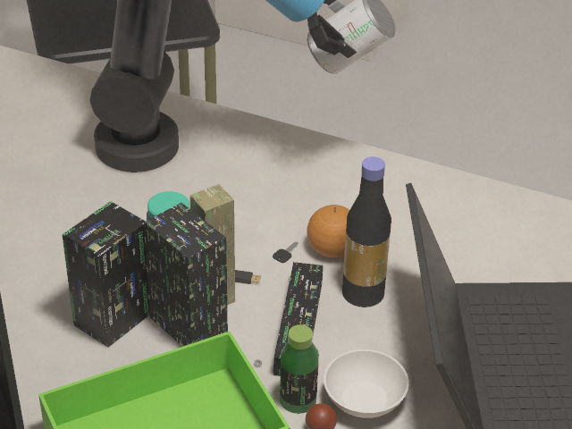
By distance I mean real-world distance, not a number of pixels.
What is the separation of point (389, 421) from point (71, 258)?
46.0cm

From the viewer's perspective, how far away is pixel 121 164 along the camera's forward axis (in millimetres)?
1972

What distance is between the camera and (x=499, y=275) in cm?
181.7

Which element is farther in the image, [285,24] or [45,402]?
[285,24]

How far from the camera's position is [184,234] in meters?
1.607

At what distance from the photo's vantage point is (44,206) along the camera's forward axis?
1918mm

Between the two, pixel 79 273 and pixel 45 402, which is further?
pixel 79 273

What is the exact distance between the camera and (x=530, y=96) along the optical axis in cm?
366.3

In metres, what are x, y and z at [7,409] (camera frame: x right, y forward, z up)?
(-0.352, 1.596, -0.247)

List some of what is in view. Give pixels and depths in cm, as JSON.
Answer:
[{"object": "plug", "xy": [246, 277], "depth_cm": 179.0}, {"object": "key", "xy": [284, 253], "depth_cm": 184.1}]

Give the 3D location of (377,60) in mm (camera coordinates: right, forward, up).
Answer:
(275, 3792, 463)

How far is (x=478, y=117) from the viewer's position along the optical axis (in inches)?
140.84

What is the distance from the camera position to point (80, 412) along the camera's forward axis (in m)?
1.591

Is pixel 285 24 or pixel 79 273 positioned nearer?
pixel 79 273

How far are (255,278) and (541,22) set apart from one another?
2440 mm

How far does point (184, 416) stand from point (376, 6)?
25.07 inches

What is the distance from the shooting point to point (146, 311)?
1.731m

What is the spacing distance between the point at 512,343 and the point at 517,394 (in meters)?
0.091
